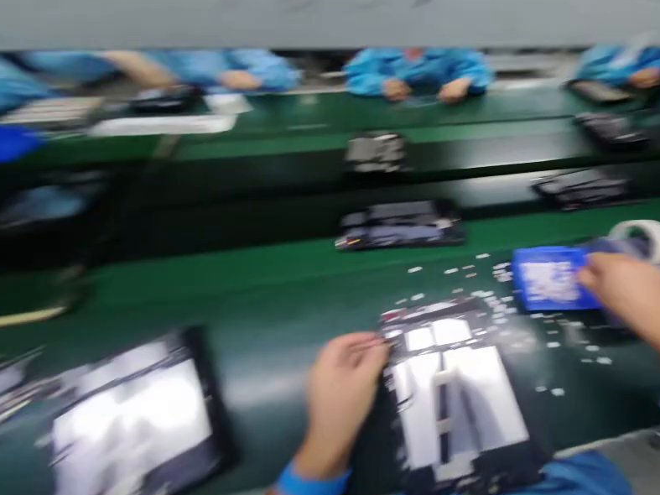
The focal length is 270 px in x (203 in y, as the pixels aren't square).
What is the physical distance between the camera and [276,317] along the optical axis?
53.1cm

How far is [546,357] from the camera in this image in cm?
31.4

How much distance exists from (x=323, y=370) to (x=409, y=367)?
10.7 cm

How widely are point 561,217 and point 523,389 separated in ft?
1.43

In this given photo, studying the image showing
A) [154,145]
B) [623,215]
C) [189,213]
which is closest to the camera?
[623,215]

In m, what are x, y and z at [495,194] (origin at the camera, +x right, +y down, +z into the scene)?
(0.381, -0.175, 0.561)

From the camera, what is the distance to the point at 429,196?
2.093 ft

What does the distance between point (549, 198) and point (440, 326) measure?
47.2cm

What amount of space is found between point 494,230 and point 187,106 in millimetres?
1130

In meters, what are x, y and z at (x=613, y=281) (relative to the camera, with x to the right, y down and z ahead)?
(0.306, 0.053, 0.207)

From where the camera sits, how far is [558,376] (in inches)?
11.67

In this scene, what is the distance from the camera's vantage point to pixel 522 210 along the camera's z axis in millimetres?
482

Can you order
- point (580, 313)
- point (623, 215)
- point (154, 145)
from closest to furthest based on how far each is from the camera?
point (580, 313) < point (623, 215) < point (154, 145)

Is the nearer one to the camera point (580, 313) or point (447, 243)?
point (580, 313)

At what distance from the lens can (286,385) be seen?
45.3cm

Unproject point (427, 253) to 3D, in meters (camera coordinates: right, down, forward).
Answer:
(0.178, 0.014, 0.505)

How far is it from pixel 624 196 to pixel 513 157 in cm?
78.5

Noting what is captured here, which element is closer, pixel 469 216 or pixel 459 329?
pixel 459 329

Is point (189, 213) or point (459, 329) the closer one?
point (459, 329)

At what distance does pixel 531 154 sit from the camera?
1001 millimetres

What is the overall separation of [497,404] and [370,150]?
0.76 m

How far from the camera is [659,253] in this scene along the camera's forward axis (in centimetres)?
21.7

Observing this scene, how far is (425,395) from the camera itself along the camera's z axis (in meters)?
0.32
